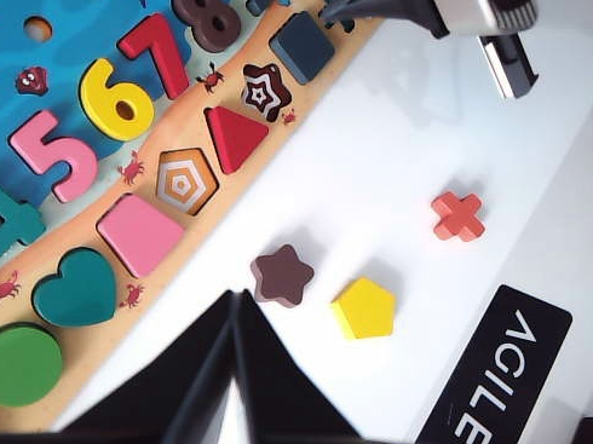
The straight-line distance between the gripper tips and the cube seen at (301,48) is 228 millimetres.
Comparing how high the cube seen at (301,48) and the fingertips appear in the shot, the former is higher.
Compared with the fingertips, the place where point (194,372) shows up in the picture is lower.
